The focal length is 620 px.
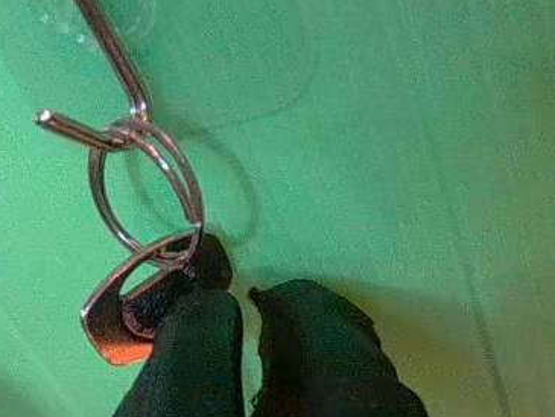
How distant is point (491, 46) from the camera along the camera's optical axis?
65 mm

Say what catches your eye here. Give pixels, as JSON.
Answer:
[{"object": "silver key ring", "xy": [151, 186]}]

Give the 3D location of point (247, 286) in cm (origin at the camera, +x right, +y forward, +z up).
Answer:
(-0.5, 10.6, -1.4)

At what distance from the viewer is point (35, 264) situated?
0.418ft

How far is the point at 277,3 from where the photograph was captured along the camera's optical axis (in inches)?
2.78

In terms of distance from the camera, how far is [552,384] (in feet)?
0.30

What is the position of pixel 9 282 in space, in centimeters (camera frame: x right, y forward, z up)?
(-6.3, 13.9, -1.7)

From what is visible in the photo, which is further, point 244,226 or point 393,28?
point 244,226

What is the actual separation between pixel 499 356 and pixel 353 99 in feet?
0.15

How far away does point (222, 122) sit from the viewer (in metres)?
0.09

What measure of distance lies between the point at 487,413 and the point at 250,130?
5.9 centimetres

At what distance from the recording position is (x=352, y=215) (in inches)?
3.39

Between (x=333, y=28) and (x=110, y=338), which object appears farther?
(x=110, y=338)

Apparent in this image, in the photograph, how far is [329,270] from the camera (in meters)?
0.09

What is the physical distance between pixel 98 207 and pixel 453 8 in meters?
0.06

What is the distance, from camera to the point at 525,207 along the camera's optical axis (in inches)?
2.95

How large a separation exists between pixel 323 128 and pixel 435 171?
0.047ft
